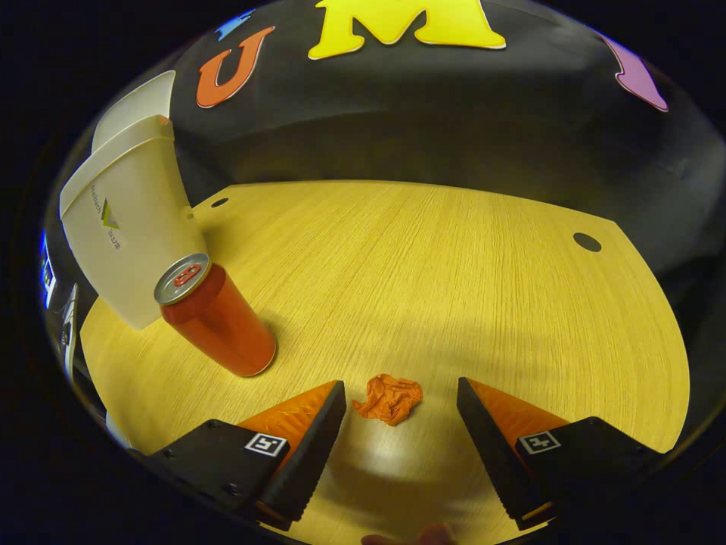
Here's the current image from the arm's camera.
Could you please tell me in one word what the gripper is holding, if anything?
Nothing

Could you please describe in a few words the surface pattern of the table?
Fine, light wood grain

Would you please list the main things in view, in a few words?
Can, crumpled scrap, white bin, table, colourful letters

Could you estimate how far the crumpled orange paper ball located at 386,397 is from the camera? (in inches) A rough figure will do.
Roughly 6 inches from the viewpoint.

